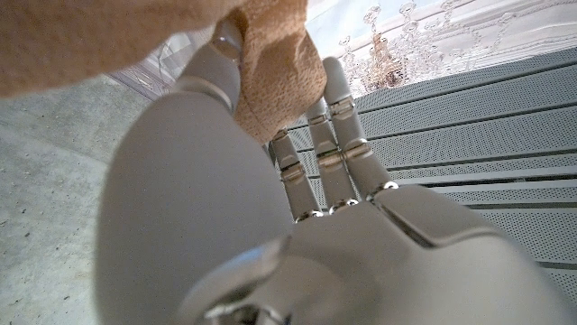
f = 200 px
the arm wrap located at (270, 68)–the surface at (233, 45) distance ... 2.1cm
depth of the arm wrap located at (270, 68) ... 10.7cm
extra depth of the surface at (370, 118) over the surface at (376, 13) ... 93.9cm
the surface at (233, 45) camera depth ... 9.5cm
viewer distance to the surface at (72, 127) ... 61.1cm
